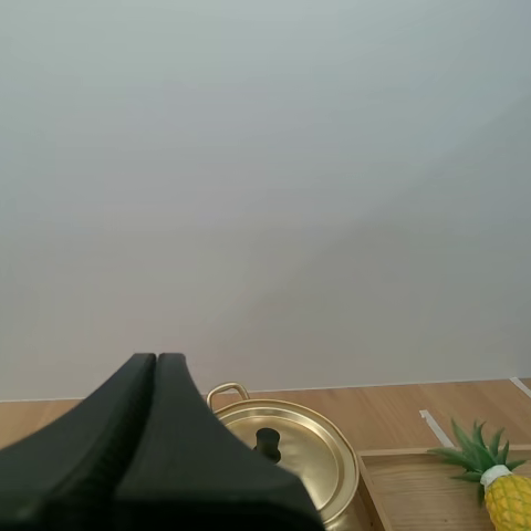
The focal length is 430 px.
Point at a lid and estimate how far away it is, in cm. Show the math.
Pixel: (315, 453)
Opposite edges: (237, 384), (352, 496)
Apparent span = sqrt((352 - 237)^2 + (496 - 384)^2) = 161 px
True span: about 17.3 cm
Depth = focal length * true span / apparent span = 430 * 17.3 / 161 = 46.2 cm
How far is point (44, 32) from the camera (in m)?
0.46
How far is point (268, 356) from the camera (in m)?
0.61
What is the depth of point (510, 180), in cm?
53.0
